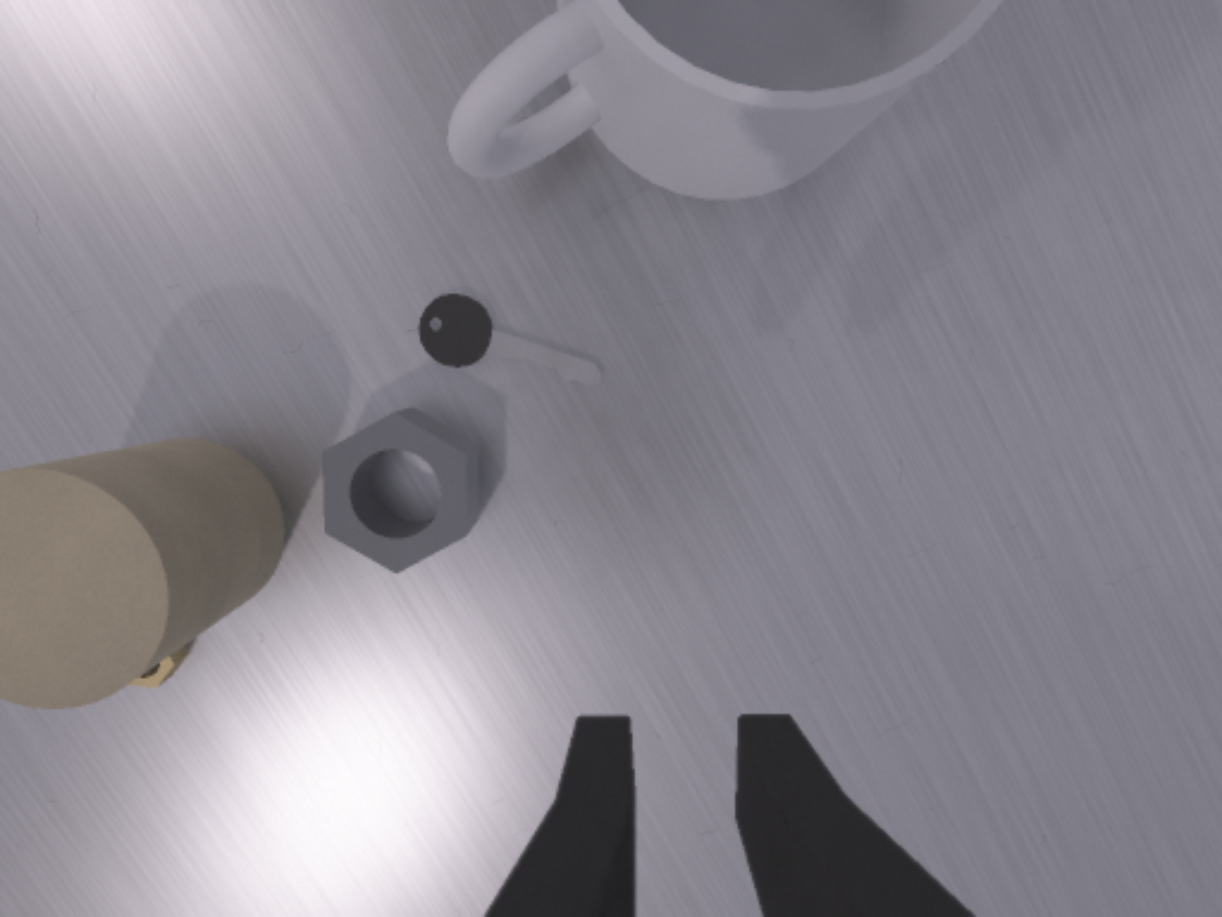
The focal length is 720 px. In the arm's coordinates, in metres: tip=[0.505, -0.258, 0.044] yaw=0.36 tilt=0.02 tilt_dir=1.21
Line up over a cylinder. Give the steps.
Cylinder: at (125, 562)
Spot straight below the gripper: (639, 567)
Error right in the picture ~ -0.115 m
Error up in the picture ~ 0.020 m
Picture right, in the arm's axes = (cos(yaw), sin(yaw)) = (cos(0.36), sin(0.36)) = (0.936, 0.352)
Picture up, in the arm's axes = (-sin(yaw), cos(yaw)) = (-0.352, 0.936)
Move = error right * picture right + error up * picture up = -0.115 * (0.936, 0.352) + 0.020 * (-0.352, 0.936) = (-0.115, -0.022) m
Goal = tip + move = (0.505, -0.258) + (-0.115, -0.022) = (0.390, -0.280) m
Distance to move = sqrt((-0.115)**2 + (-0.022)**2) = 0.117 m
Lined up before the move (within 0.02 m)? 0.117 >= 0.02, so no
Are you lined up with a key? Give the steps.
Key: at (478, 337)
Spot straight below the gripper: (639, 567)
Error right in the picture ~ -0.047 m
Error up in the picture ~ 0.069 m
Picture right, in the arm's axes = (cos(yaw), sin(yaw)) = (cos(0.36), sin(0.36)) = (0.936, 0.352)
Picture up, in the arm's axes = (-sin(yaw), cos(yaw)) = (-0.352, 0.936)
Move = error right * picture right + error up * picture up = -0.047 * (0.936, 0.352) + 0.069 * (-0.352, 0.936) = (-0.068, 0.048) m
Goal = tip + move = (0.505, -0.258) + (-0.068, 0.048) = (0.437, -0.210) m
Distance to move = sqrt((-0.068)**2 + 0.048**2) = 0.083 m
Lined up (within 0.02 m)? 0.083 >= 0.02, so no
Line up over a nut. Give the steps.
Nut: at (361, 500)
Spot straight below the gripper: (639, 567)
Error right in the picture ~ -0.080 m
Error up in the picture ~ 0.024 m
Picture right, in the arm's axes = (cos(yaw), sin(yaw)) = (cos(0.36), sin(0.36)) = (0.936, 0.352)
Picture up, in the arm's axes = (-sin(yaw), cos(yaw)) = (-0.352, 0.936)
Move = error right * picture right + error up * picture up = -0.080 * (0.936, 0.352) + 0.024 * (-0.352, 0.936) = (-0.083, -0.006) m
Goal = tip + move = (0.505, -0.258) + (-0.083, -0.006) = (0.422, -0.264) m
Distance to move = sqrt((-0.083)**2 + (-0.006)**2) = 0.083 m
Lined up before the move (within 0.02 m)? 0.083 >= 0.02, so no
